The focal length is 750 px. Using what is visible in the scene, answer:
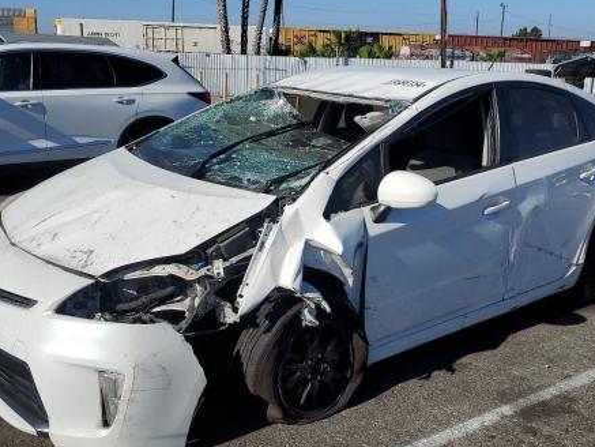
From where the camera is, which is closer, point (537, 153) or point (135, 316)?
point (135, 316)

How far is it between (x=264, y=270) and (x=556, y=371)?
6.64 ft

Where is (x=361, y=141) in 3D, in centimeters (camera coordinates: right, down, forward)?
(31, -40, 367)

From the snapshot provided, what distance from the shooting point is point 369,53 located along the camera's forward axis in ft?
108

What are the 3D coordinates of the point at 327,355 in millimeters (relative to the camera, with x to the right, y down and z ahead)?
(136, 595, 3382)

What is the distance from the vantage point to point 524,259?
4.26m

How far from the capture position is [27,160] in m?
8.35

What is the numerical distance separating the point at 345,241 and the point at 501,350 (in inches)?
64.1

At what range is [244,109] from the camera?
4.59 m

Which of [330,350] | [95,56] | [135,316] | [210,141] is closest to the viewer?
[135,316]

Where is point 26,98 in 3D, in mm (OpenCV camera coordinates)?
(-2954, -1356, 8281)

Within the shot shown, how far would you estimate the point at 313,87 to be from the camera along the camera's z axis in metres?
4.46

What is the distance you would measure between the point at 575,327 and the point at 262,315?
2.63m

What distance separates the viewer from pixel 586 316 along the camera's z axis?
5049 mm

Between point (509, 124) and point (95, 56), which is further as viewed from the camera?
point (95, 56)

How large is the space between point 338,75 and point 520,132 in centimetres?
113

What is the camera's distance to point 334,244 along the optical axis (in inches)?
127

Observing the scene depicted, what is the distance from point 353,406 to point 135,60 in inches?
252

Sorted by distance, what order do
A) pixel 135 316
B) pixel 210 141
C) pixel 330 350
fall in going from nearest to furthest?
pixel 135 316 → pixel 330 350 → pixel 210 141

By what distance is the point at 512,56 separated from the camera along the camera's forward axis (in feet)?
157

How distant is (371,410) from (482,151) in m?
1.57

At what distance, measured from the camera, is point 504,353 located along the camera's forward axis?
438 centimetres

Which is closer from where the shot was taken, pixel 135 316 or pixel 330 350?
pixel 135 316
